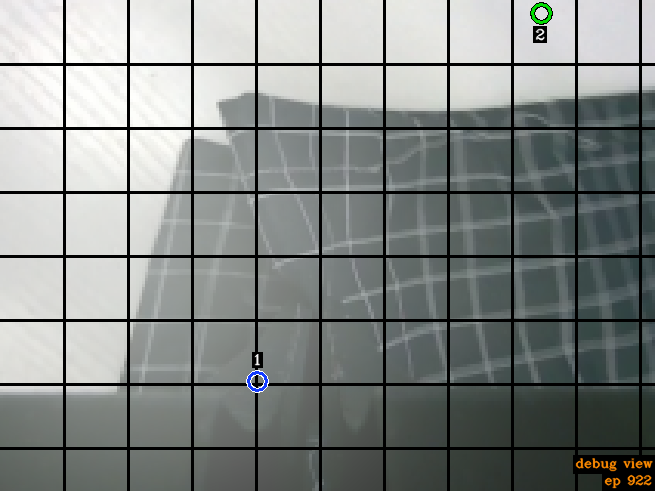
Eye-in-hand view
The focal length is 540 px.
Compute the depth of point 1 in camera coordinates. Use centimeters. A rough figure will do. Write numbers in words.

nine centimetres

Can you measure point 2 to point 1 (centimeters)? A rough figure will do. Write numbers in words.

twenty-one centimetres

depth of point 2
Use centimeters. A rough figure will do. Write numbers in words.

twenty-two centimetres

